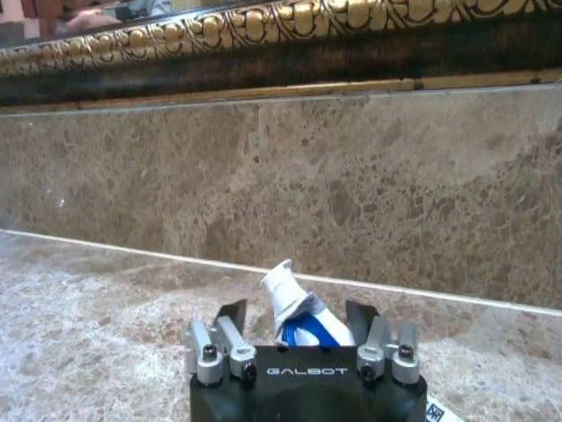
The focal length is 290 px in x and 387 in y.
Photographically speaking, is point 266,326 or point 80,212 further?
point 80,212

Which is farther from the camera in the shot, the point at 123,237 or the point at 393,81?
the point at 123,237

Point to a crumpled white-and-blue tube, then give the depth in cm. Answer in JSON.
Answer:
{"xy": [295, 311], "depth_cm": 20.5}

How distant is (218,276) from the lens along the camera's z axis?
0.940 ft

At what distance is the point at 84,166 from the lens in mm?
343

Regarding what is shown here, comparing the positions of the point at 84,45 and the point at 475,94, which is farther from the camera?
the point at 84,45

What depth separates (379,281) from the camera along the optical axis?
0.254 m

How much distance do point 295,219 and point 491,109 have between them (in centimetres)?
15.9

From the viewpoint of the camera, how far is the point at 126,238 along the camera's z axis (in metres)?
0.345

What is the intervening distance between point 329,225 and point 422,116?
0.318 feet

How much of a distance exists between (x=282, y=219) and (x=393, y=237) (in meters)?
0.097

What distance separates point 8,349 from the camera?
0.222 m

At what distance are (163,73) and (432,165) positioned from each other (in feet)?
0.797

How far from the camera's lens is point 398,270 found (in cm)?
24.6

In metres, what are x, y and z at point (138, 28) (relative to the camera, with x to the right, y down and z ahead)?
(-0.129, -0.124, 0.266)

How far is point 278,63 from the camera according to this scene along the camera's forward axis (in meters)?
0.240

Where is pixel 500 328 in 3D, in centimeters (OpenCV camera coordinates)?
(15.6, 6.3, 20.5)

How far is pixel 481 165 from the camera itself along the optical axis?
0.689 feet
